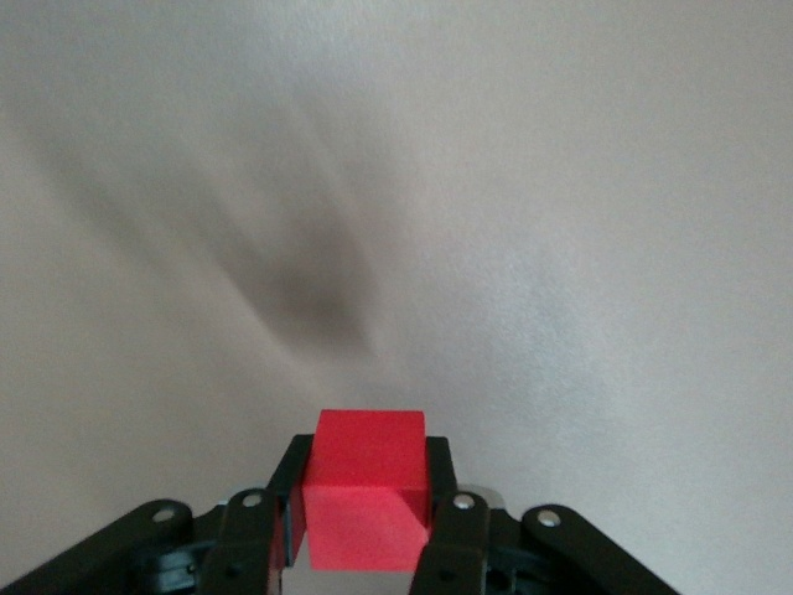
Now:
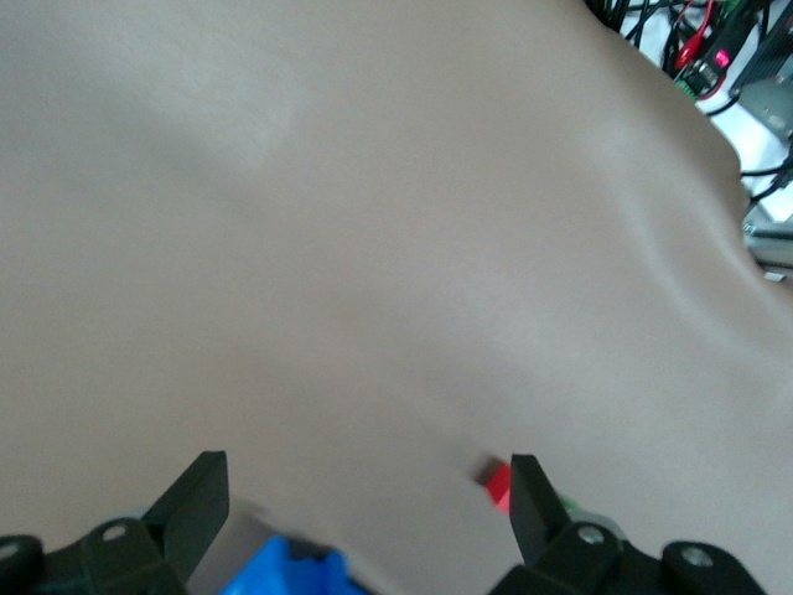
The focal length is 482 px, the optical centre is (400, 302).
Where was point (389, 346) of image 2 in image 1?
[530, 411]
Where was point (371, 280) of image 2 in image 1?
[561, 289]
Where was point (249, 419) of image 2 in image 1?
[235, 435]
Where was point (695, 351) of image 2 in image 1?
out of view
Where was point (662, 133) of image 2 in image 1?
out of view
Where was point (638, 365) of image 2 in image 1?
out of view
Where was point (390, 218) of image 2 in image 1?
[665, 186]
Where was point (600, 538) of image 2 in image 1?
on the gripper
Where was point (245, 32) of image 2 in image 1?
out of view
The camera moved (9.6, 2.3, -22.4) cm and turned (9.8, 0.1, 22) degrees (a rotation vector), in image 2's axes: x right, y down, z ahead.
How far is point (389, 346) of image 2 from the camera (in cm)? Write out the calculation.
In image 1: (530, 411)
Lens distortion: small
Corrected for the turn = (530, 411) rotated by (-9.8, -0.1, -22) degrees = (584, 439)
Disparity in x = 584 − 389 = 195 px
Pixels from centre = 584 − 400 = 184 px
Depth = (focal length × move right − pixels from centre × move ahead) / disparity = (482 × 9.6 − 184 × (-22.4)) / 195 = (4627.2 − (-4121.6)) / 195 = 8748.8 / 195 = 44.9 cm
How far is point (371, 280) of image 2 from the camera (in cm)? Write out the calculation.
In image 1: (561, 289)
Lens distortion: small
Corrected for the turn = (561, 289) rotated by (-9.8, -0.1, -22) degrees = (559, 310)
Disparity in x = 559 − 371 = 188 px
Pixels from centre = 559 − 400 = 159 px
Depth = (focal length × move right − pixels from centre × move ahead) / disparity = (482 × 9.6 − 159 × (-22.4)) / 188 = (4627.2 − (-3561.6)) / 188 = 8188.8 / 188 = 43.6 cm
